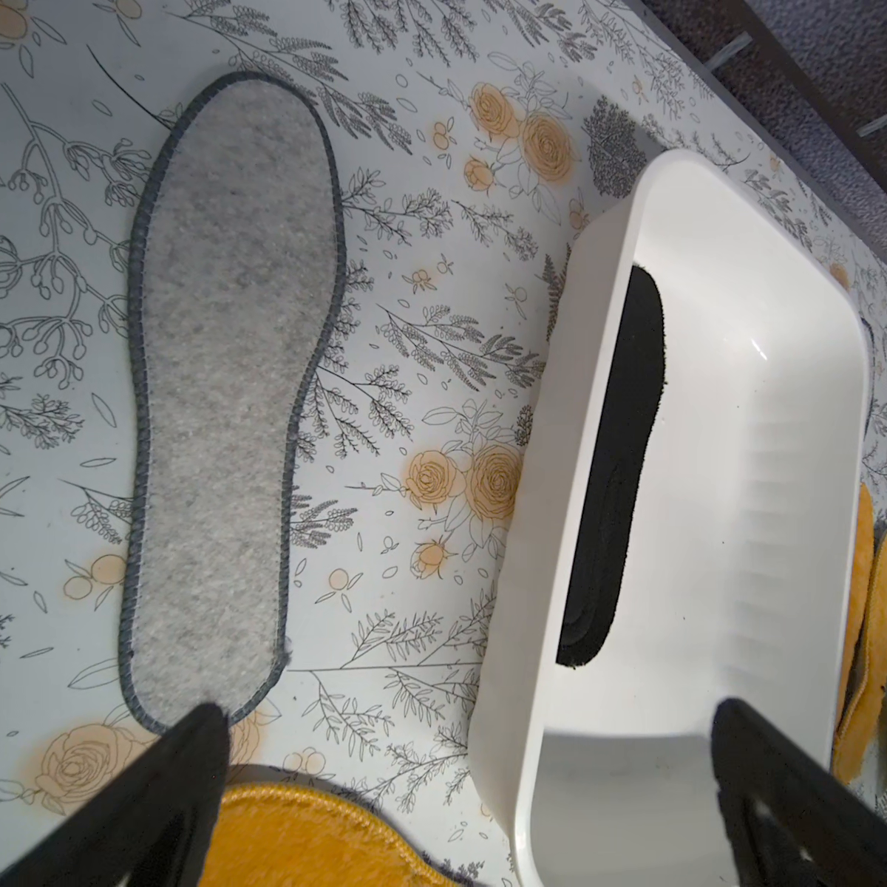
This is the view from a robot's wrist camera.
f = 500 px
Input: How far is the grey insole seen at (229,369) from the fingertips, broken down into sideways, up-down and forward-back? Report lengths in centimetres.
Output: left by 10.0, up by 1.7, forward by 14.1
